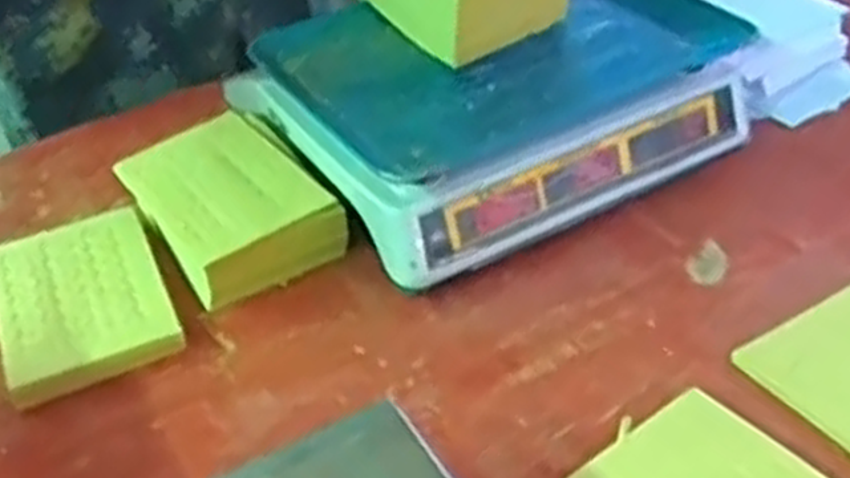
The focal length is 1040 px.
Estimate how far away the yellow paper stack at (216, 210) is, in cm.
79.6
